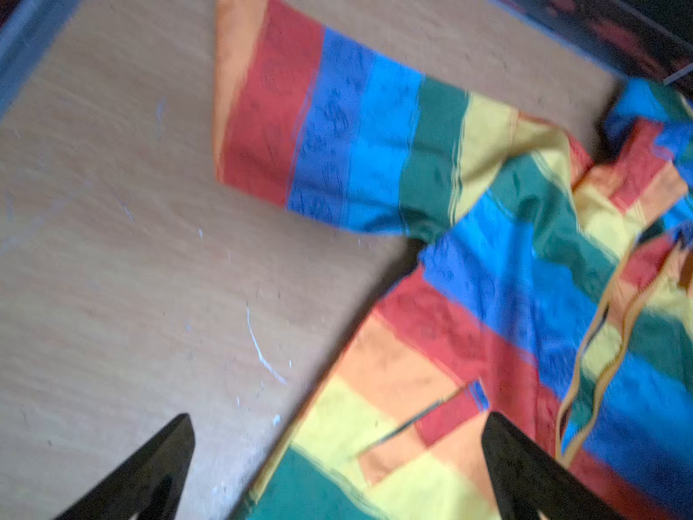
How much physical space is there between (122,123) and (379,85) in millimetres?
238

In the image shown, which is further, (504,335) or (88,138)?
(504,335)

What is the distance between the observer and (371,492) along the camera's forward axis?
0.772 feet

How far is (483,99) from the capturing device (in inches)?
13.02

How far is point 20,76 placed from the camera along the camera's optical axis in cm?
21.3

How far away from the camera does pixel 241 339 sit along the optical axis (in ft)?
0.748

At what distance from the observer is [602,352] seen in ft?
1.039

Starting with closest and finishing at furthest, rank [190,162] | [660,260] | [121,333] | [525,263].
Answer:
[121,333], [190,162], [525,263], [660,260]

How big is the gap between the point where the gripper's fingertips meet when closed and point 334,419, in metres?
0.156

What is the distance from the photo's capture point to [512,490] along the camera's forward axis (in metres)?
0.067

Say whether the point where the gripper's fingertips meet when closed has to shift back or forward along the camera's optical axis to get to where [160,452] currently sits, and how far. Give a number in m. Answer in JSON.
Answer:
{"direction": "back", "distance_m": 0.022}

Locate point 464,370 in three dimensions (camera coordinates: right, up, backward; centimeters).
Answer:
(10.5, -9.4, -27.2)

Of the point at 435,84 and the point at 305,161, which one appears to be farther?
the point at 435,84

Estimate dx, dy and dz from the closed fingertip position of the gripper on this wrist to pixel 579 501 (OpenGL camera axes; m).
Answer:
(0.052, 0.007, 0.036)

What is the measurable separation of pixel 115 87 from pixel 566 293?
1.496 feet

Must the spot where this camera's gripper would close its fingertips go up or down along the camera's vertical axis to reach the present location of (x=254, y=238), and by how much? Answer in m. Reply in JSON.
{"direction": "up", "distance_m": 0.068}

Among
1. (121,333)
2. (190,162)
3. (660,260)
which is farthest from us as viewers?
(660,260)

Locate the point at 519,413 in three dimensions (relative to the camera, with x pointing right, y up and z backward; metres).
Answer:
(0.154, -0.129, -0.274)

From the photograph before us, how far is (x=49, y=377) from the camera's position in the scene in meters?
0.192

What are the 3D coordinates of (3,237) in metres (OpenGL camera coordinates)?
(-0.254, 0.016, -0.195)

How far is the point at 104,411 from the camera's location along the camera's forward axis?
7.78 inches

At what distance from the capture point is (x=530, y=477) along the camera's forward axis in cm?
6.8

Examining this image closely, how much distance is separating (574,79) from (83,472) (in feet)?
1.979

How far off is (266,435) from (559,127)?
0.421 meters

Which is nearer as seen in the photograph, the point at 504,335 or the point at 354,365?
the point at 354,365

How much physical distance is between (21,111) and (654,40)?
2.157 feet

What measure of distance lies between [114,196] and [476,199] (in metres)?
0.319
